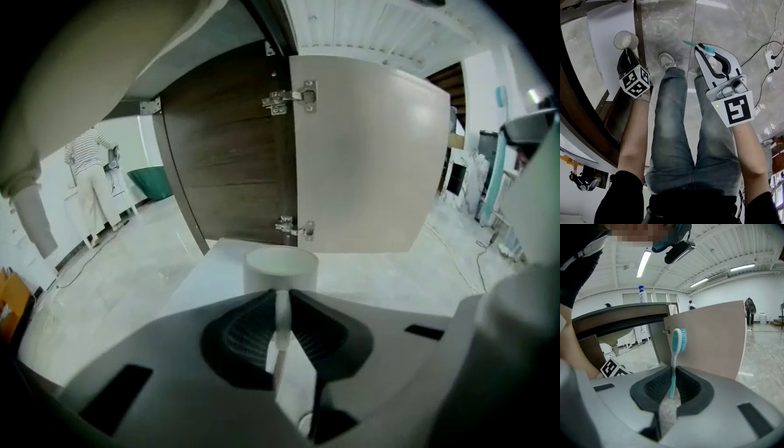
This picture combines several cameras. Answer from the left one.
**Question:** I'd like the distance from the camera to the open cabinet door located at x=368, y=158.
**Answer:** About 21.6 cm

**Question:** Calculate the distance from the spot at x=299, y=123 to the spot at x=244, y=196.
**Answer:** About 22.4 cm

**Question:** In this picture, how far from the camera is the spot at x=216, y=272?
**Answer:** About 33.6 cm

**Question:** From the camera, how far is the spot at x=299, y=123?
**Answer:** About 20.5 cm

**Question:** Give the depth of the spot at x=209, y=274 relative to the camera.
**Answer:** About 32.7 cm

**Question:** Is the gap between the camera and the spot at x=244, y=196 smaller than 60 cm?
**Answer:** Yes

